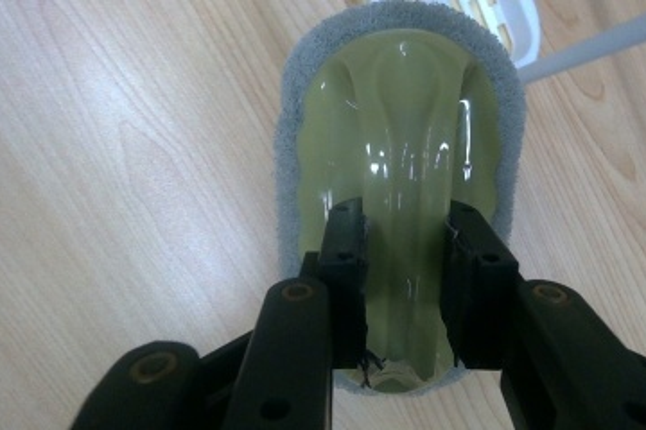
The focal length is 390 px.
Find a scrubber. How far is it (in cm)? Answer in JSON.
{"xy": [401, 131], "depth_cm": 9.2}
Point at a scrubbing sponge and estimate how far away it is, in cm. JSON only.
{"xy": [361, 22], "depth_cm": 10.3}
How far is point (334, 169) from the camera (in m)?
0.104
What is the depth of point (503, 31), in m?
0.186
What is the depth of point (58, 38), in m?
0.167
